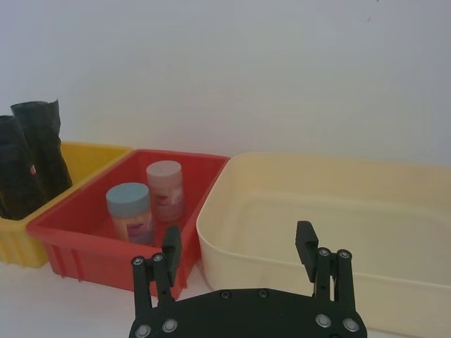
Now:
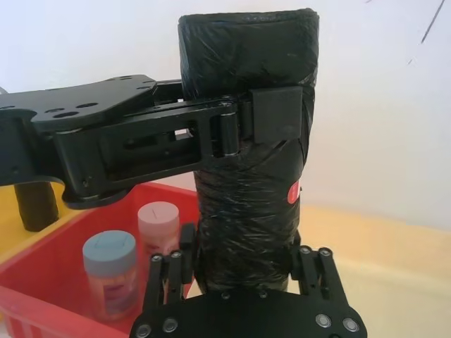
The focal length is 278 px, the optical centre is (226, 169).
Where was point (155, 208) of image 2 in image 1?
[160, 165]
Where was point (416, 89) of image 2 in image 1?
[375, 42]
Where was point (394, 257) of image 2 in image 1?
[369, 192]
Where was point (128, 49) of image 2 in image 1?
[119, 30]
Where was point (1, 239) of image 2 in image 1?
hidden
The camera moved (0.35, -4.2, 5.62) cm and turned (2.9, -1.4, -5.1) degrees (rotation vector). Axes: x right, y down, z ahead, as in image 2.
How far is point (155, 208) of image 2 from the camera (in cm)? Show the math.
Same point in image 1: (160, 165)
Lens distortion: small
With the camera's turn undone = (160, 165) rotated by (-2.9, 1.4, 5.1) degrees = (167, 174)
Parallax in y = 174 - 208 = -34 px
Pixels from centre = 174 - 169 = 5 px
Depth = (focal length * move down - pixels from centre * move ahead) / parallax = (278 * (-4.2) - 5 * 5.62) / (-34) = (-1167.6 - 28.1) / (-34) = -1195.7 / (-34) = 35.2 cm
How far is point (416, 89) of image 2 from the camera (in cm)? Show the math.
Same point in image 1: (375, 42)
Lens distortion: small
With the camera's turn undone = (375, 42) rotated by (-2.9, 1.4, 5.1) degrees = (391, 71)
Parallax in x = 391 - 416 = -25 px
Pixels from centre = 391 - 226 = 165 px
Depth = (focal length * move right - pixels from centre * move ahead) / parallax = (278 * 0.35 - 165 * 5.62) / (-25) = (97.3 - 927.3) / (-25) = -830 / (-25) = 33.2 cm
